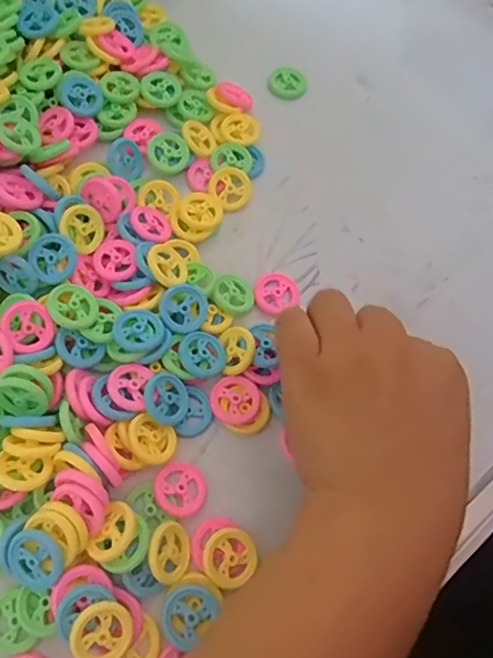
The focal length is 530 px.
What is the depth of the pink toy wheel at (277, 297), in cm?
34.6
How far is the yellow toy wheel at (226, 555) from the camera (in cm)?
27.8
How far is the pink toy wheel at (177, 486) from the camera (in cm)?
29.3
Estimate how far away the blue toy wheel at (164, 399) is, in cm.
30.2
